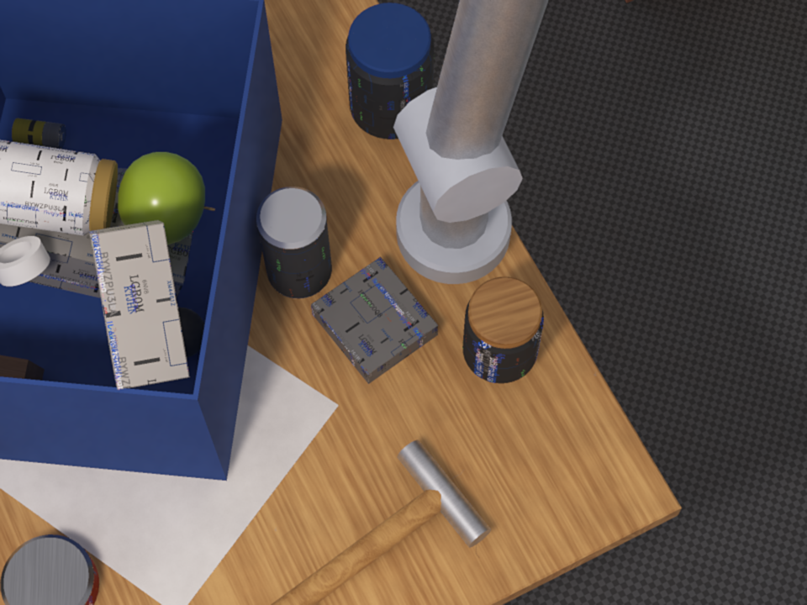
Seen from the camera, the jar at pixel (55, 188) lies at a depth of 1.4 m.
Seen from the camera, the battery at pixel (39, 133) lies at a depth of 1.6 m.
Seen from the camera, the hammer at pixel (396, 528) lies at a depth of 1.4 m.
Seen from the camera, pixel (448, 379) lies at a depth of 1.5 m.
